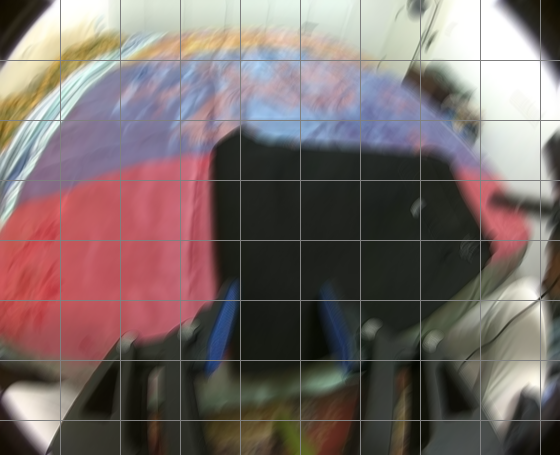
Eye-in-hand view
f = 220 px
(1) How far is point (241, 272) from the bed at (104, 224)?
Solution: 6.8 inches.
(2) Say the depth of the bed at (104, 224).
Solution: 7.3 inches.
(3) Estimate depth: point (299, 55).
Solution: 23.0 inches.
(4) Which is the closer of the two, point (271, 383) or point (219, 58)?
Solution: Point (271, 383).
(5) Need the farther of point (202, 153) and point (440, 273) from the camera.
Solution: Point (202, 153).
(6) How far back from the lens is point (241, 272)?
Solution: 6.3 inches.
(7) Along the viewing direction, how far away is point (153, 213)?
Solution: 8.0 inches.
